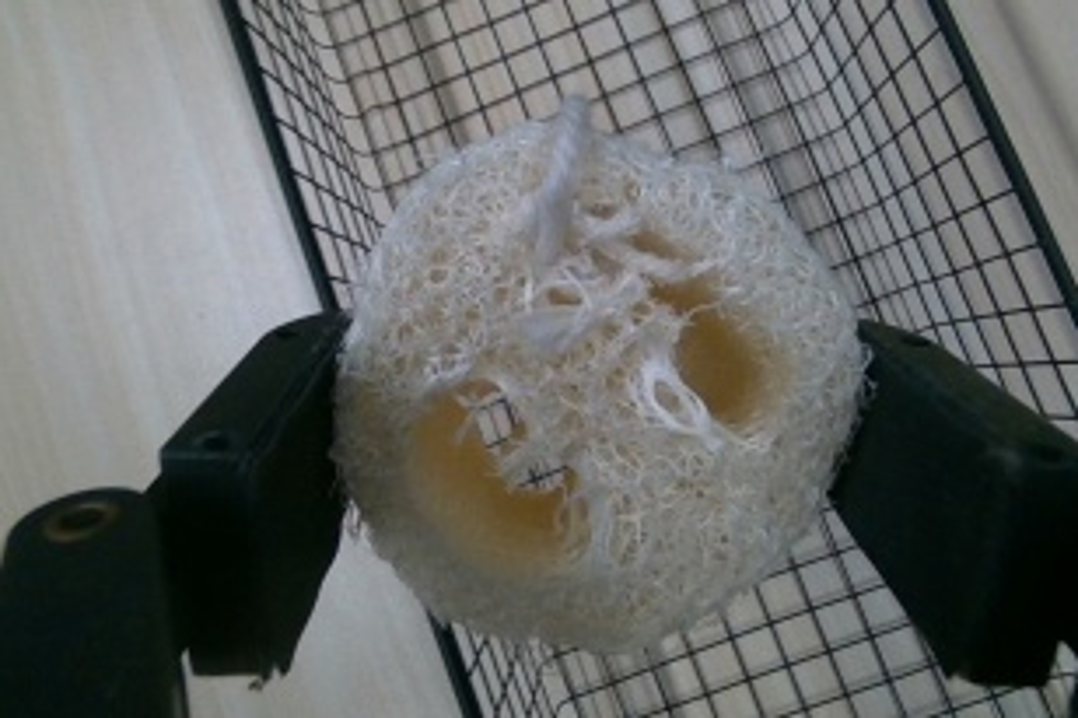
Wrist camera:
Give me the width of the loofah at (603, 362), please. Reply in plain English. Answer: From the image, the width of the loofah at (603, 362) is estimated at 5.6 cm.
